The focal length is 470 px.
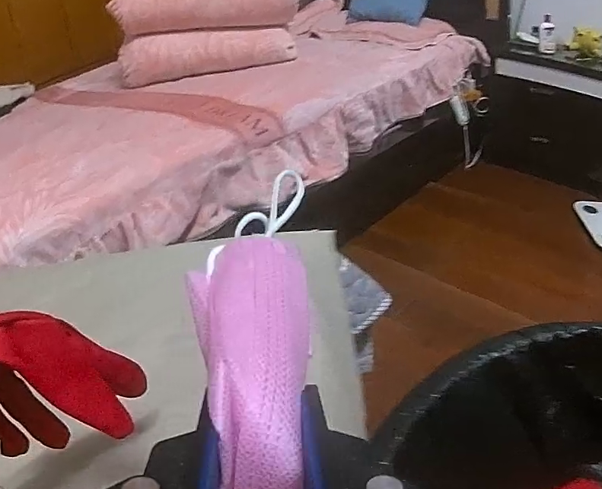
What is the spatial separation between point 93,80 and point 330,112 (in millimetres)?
1259

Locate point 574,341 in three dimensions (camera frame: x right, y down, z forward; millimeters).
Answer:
(206, 67, 303)

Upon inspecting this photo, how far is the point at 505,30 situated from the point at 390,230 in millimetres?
1108

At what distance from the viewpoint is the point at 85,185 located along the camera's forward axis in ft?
2.691

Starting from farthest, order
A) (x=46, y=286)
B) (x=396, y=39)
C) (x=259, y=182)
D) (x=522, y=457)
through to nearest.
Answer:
(x=396, y=39), (x=259, y=182), (x=46, y=286), (x=522, y=457)

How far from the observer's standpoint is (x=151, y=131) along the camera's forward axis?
3.390 feet

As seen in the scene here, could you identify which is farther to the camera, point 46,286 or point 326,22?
point 326,22

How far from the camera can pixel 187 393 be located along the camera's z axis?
319mm

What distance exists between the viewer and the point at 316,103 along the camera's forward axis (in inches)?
45.30

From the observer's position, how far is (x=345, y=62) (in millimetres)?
1440

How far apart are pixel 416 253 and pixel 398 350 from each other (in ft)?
1.231

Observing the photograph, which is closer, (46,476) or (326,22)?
(46,476)

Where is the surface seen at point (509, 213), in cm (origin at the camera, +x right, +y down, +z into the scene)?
(69.7, -11.3, 145.7)

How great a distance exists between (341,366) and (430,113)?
4.410 ft

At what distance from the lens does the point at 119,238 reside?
2.700 ft

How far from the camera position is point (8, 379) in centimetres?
15.8

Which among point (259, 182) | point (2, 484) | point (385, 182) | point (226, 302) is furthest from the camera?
point (385, 182)

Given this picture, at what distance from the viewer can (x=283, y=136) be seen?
106.9 centimetres

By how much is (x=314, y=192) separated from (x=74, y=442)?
92.4cm

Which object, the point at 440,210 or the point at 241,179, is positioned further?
the point at 440,210

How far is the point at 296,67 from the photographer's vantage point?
4.678 ft

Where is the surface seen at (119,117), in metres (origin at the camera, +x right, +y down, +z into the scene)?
(-0.482, -0.352, 1.171)

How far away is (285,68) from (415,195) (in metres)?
0.610
